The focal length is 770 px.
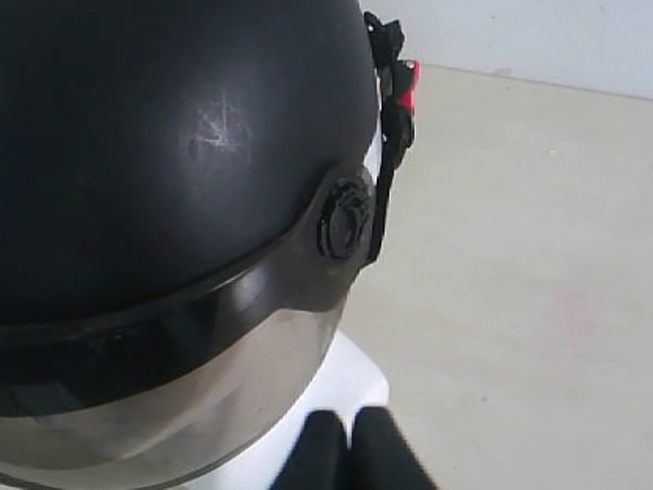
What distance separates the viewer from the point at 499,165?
705 millimetres

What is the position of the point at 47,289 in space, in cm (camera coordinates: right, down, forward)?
(-7.2, 1.2, 20.2)

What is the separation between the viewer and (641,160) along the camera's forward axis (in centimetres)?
68.0

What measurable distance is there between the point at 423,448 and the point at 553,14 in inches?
16.17

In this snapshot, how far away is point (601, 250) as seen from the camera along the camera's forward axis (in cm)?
62.6

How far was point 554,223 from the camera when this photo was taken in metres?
0.652

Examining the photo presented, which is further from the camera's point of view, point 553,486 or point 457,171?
point 457,171

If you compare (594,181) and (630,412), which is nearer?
(630,412)

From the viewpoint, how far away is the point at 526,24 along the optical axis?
2.373 ft

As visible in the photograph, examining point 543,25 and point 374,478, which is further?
point 543,25

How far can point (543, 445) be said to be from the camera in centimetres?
53.0

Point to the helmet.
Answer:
(101, 118)

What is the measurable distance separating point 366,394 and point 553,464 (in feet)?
0.453

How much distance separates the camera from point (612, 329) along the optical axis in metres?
0.579

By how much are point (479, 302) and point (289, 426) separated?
206 millimetres

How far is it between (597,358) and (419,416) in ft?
0.453

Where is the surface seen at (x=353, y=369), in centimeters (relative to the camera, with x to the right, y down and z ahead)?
(1.8, 8.3, 50.9)

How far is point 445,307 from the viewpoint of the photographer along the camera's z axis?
617mm
